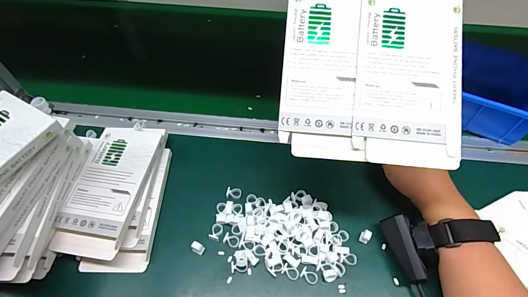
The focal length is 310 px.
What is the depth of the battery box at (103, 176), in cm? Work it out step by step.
Endpoints: (136, 130), (85, 233)
Real size ≈ 13.2 cm
Size in pixels = √((136 − 85)² + (233 − 130)²) = 115 px
Distance from the camera = focal length × real size / size in pixels = 310 × 13.2 / 115 = 35.6 cm
